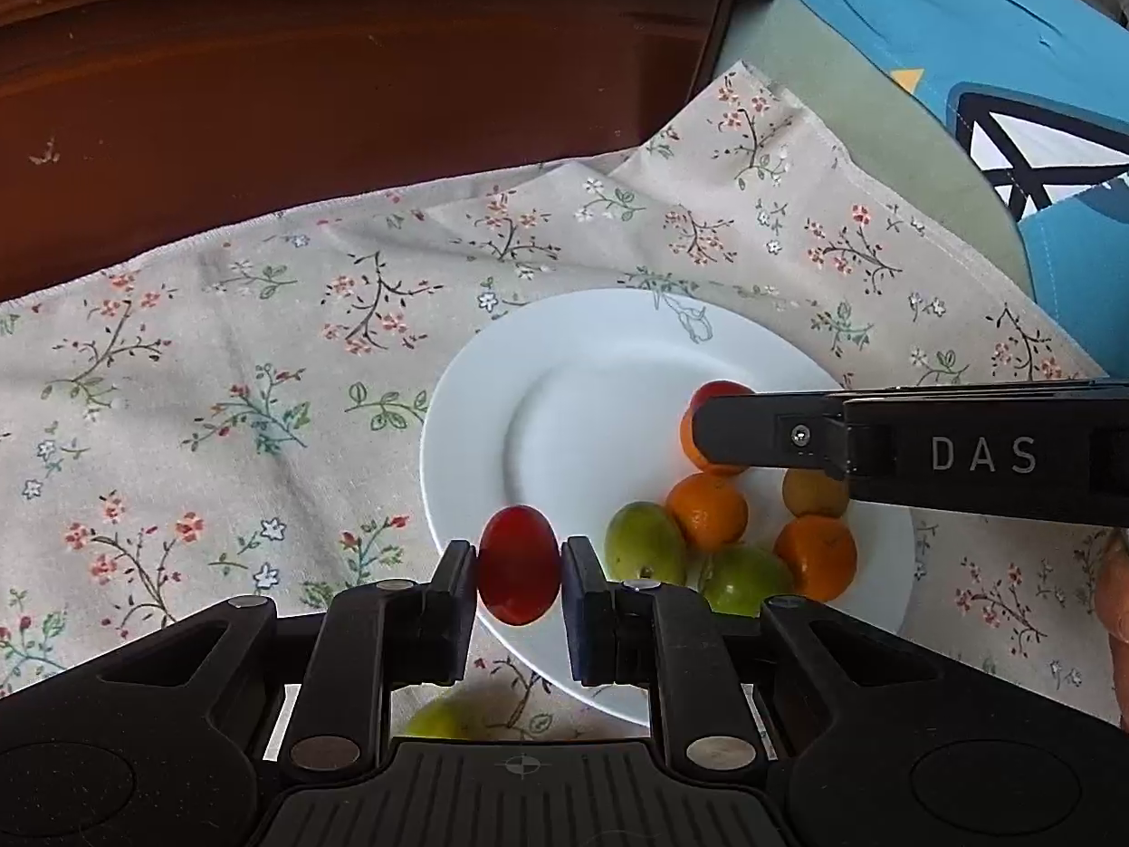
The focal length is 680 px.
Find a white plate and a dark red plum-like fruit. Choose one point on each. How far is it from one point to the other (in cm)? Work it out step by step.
White plate: at (488, 420), depth ≈ 25.6 cm
Dark red plum-like fruit: at (520, 565), depth ≈ 14.4 cm
Difference across the image ≈ 3.0 cm
Depth difference = 25.6 - 14.4 = 11.2 cm
Total distance = sqrt(difference across the image^2 + depth difference^2) = sqrt(3.0^2 + 11.2^2) = 11.6 cm
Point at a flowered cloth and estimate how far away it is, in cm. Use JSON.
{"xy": [71, 402], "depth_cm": 23.0}
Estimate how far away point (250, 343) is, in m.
0.27
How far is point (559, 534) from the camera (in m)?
0.23
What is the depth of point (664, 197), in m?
0.41
